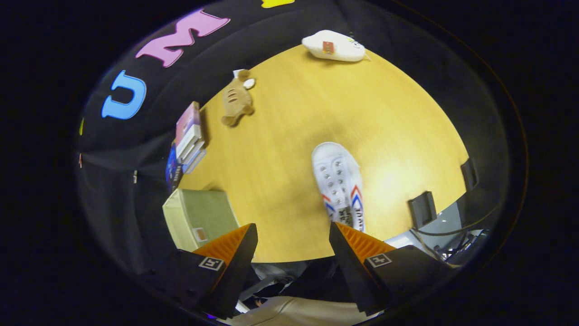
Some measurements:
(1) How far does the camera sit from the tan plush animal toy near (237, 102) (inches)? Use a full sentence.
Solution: The estimated depth of the tan plush animal toy near (237, 102) from the camera is 16.1 inches.
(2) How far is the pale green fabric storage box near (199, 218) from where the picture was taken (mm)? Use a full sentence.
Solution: Seen from the camera, the pale green fabric storage box near (199, 218) lies at a depth of 286 millimeters.
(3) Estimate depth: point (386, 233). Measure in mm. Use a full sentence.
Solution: In this image, the depth of point (386, 233) is roughly 232 millimeters.
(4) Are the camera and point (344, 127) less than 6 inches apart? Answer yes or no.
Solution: No
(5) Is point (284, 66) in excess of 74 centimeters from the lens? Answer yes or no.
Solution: No
